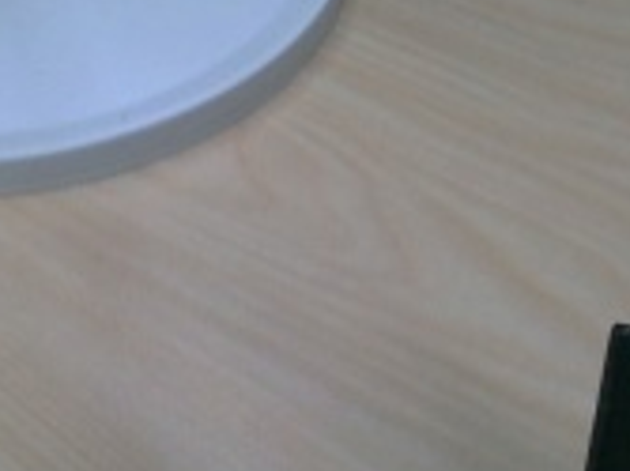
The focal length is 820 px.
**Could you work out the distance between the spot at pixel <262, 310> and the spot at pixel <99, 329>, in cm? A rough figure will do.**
4 centimetres

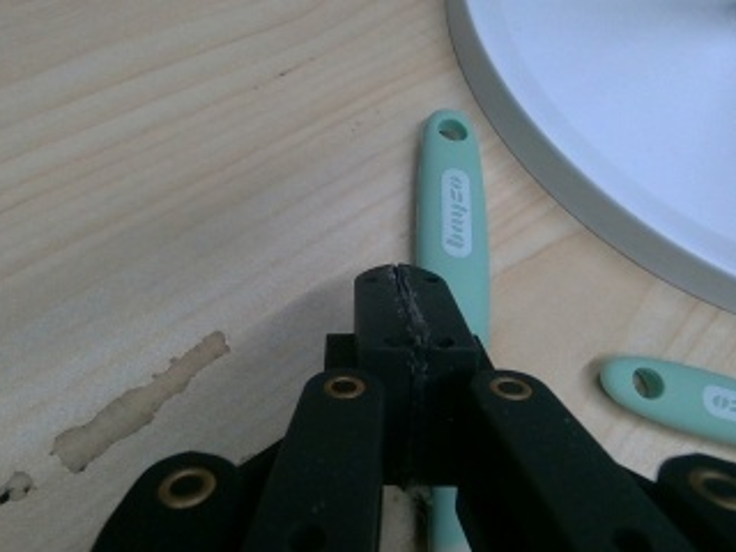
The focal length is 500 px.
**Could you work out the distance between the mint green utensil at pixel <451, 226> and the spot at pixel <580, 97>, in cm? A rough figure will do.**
6 centimetres

